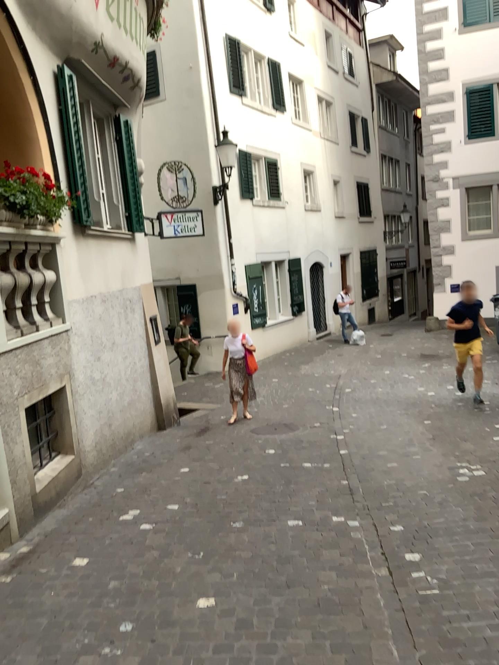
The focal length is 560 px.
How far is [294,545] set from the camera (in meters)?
3.77

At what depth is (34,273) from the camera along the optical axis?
15.4 feet

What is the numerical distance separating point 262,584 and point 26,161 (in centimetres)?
404

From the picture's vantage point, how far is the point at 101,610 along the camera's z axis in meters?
3.01

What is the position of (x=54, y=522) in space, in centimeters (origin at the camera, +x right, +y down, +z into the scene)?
(-154, 150, 437)

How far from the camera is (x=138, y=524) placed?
4246 millimetres

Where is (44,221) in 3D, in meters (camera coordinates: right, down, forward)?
(-1.72, -0.92, 4.64)

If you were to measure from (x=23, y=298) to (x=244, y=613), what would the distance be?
303 centimetres

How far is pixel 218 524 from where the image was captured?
165 inches

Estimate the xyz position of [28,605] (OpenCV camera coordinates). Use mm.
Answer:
(-1235, 1529, 3096)

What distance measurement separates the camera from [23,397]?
14.5ft

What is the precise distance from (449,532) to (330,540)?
2.66 ft

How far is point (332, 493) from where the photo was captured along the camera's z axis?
4.76 m

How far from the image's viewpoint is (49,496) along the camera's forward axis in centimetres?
484

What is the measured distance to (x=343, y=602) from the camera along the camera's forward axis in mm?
2990
